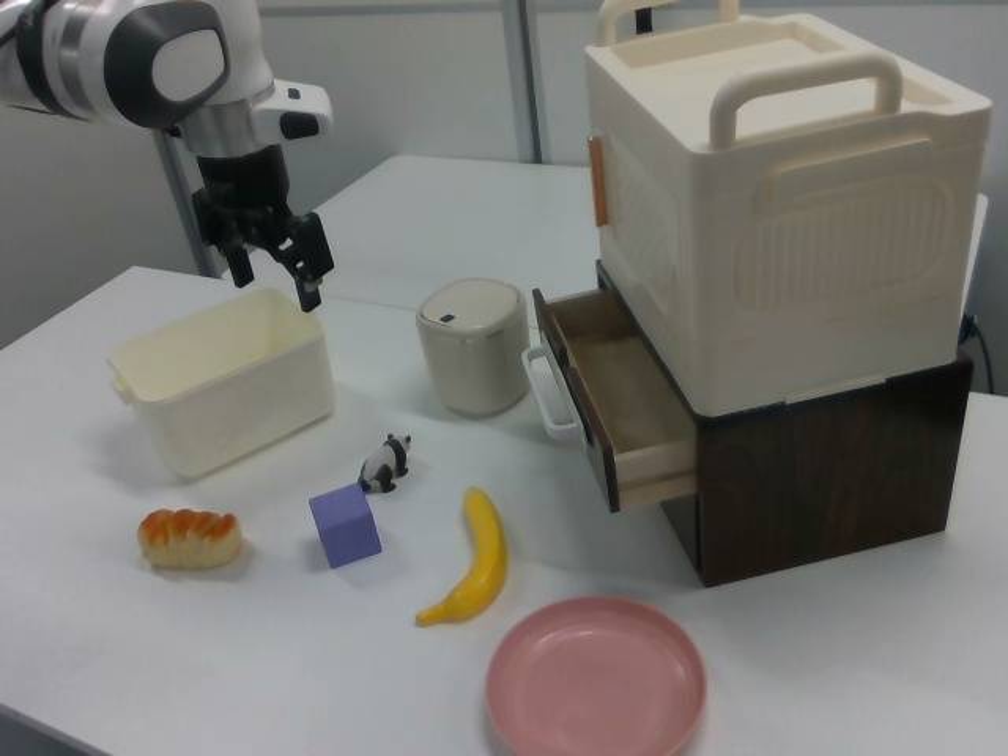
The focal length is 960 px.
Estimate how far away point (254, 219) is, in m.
0.888
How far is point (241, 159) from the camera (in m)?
0.848
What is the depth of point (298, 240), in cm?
86.6
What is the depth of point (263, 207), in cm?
86.1
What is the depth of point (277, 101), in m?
0.816
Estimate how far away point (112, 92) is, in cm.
68.9
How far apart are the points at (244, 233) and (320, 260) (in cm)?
7.9
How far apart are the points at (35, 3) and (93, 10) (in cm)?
6.1
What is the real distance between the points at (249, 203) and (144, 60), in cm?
18.5
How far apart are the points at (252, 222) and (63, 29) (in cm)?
24.1
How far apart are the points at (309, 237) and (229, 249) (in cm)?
11.5
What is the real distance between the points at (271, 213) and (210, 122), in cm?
10.3
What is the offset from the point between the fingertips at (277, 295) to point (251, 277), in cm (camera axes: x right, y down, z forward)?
-3.3, -2.0, 2.3
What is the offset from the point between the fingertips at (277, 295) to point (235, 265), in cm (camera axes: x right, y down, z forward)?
-4.2, -3.0, -0.1
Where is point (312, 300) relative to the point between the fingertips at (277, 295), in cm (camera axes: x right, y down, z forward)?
4.3, 0.8, -3.9
